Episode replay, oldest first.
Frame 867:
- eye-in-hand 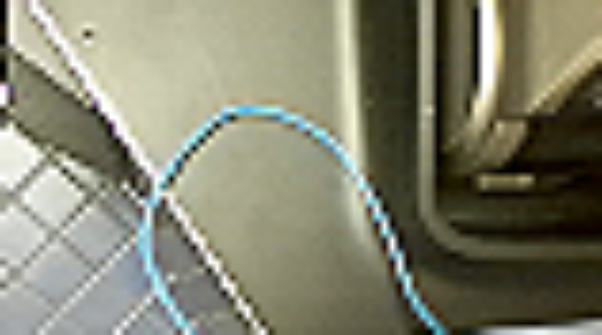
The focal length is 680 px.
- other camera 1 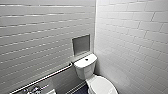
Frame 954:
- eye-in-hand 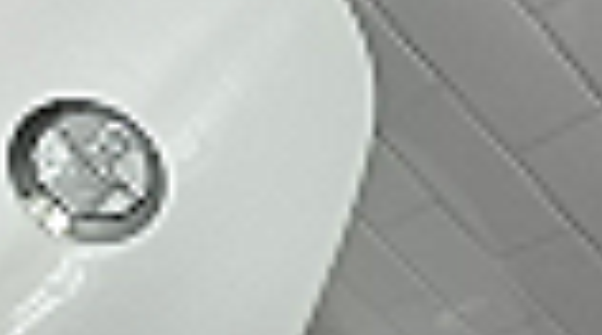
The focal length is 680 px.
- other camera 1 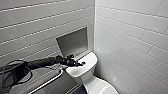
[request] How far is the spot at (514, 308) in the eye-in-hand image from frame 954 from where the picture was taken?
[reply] 58.8 cm
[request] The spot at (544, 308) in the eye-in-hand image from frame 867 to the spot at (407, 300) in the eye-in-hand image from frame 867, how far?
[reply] 8.8 cm
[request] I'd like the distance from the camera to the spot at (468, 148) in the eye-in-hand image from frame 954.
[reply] 50.6 cm
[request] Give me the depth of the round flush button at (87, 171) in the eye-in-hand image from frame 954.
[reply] 26.3 cm
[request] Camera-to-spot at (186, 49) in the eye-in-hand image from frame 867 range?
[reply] 38.1 cm
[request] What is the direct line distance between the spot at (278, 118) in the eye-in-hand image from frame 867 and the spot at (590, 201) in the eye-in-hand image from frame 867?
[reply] 23.4 cm
